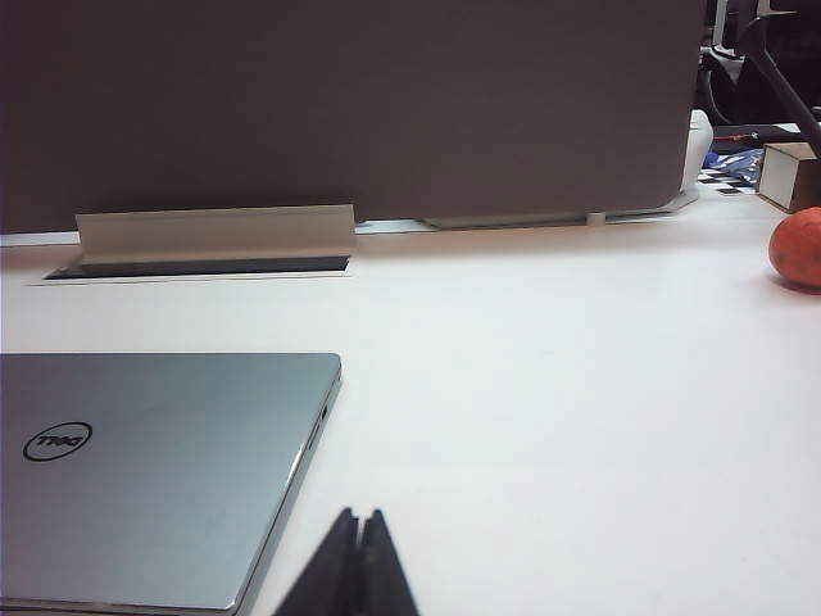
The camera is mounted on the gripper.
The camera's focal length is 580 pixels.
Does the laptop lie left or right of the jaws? left
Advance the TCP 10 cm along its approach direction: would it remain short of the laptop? yes
